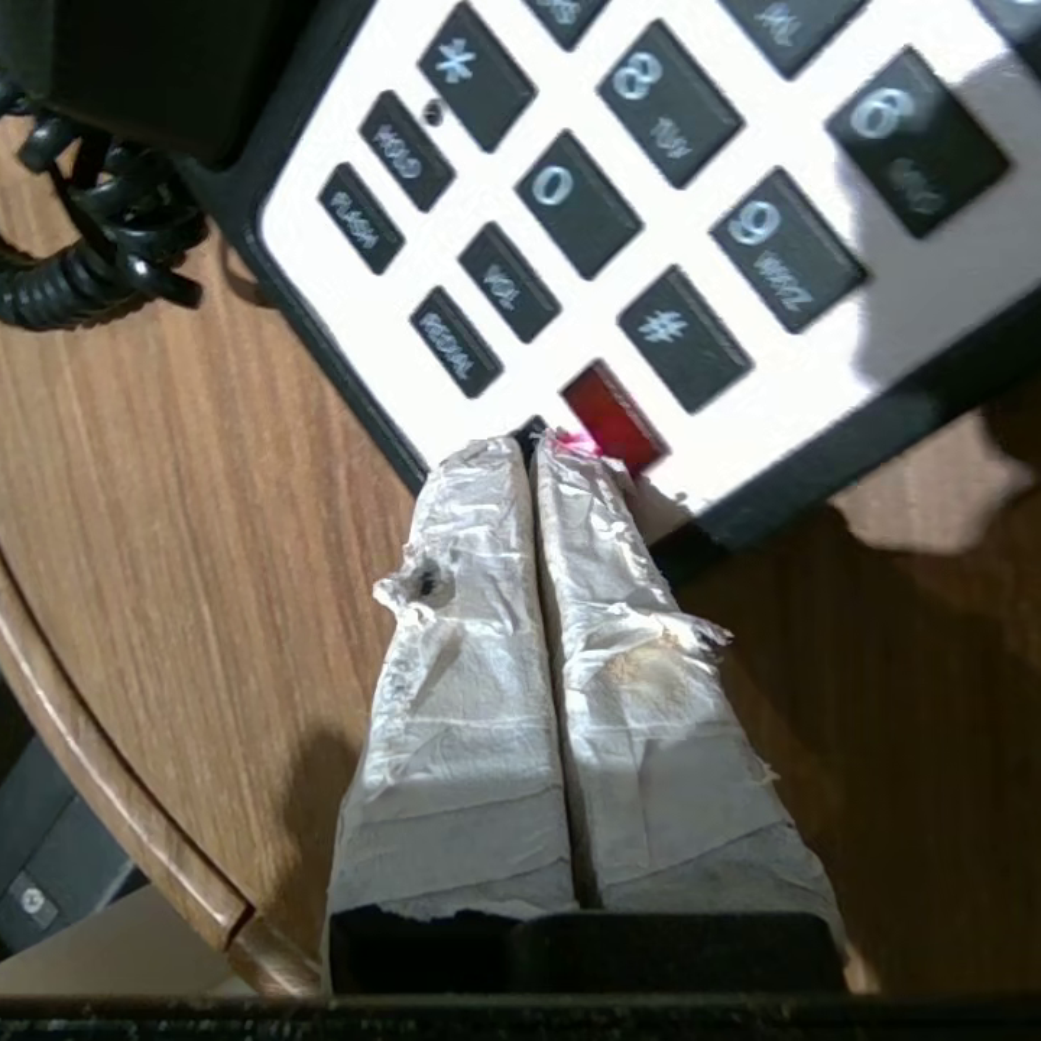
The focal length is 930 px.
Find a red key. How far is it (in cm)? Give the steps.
Location: (610, 417)
Endpoints: (579, 374), (648, 467)
Size in the image = sqrt((648 - 579)**2 + (467 - 374)**2) = 116 px
Physical size ~ 1.4 cm
Depth = focal length * physical size / size in the image = 930 * 1.4 / 116 = 11.2 cm
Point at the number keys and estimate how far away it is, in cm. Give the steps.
Location: (579, 203)
Endpoints: (540, 159), (615, 253)
Size in the image = sqrt((615 - 540)**2 + (253 - 159)**2) = 120 px
Physical size ~ 1.4 cm
Depth = focal length * physical size / size in the image = 930 * 1.4 / 120 = 10.8 cm
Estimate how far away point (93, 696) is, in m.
0.257
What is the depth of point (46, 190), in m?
0.217
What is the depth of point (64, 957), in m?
0.267
